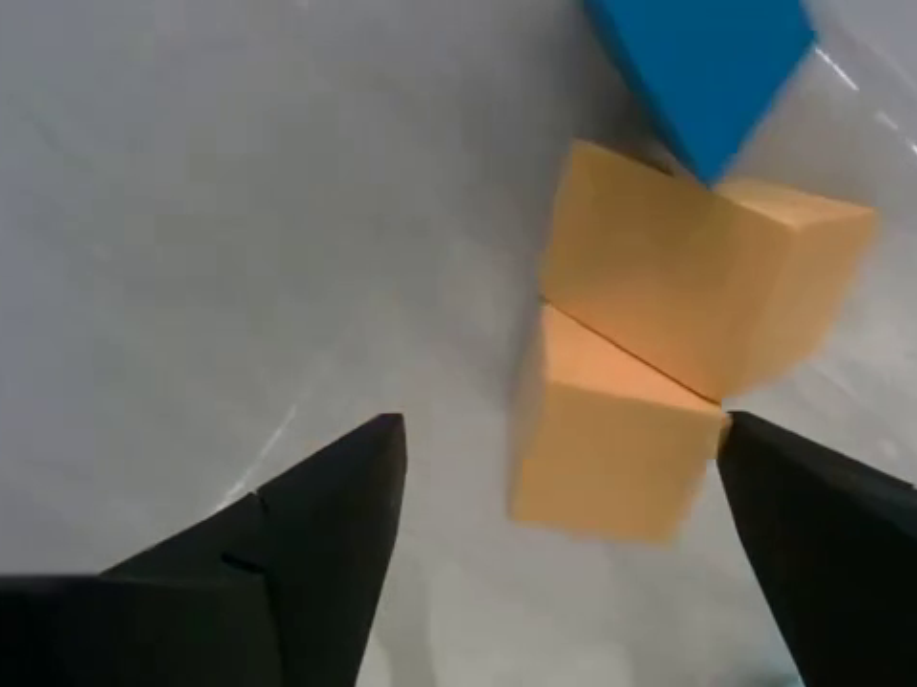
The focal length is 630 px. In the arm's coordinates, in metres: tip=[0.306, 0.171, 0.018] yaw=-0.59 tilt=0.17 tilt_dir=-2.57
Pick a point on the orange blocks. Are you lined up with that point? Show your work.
Orange blocks: pixel (676, 364)
Going straight down, the gripper lands at: (579, 446)
Error right in the picture ≈ 0.016 m
Error up in the picture ≈ 0.013 m
Picture right, in the arm's axes = (cos(yaw), sin(yaw)) = (cos(-0.59), sin(-0.59)) = (0.831, -0.556)
Picture up, in the arm's axes = (-sin(yaw), cos(yaw)) = (0.556, 0.831)
Move = error right × picture right + error up × picture up = 0.016 × (0.831, -0.556) + 0.013 × (0.556, 0.831) = (0.021, 0.002) m
Target = tip + move = (0.306, 0.171) + (0.021, 0.002) = (0.327, 0.173) m
Length of the move = √(0.021² + 0.002²) = 0.021 m
Lined up (within 0.02 m)? 0.021 ≥ 0.02, so no
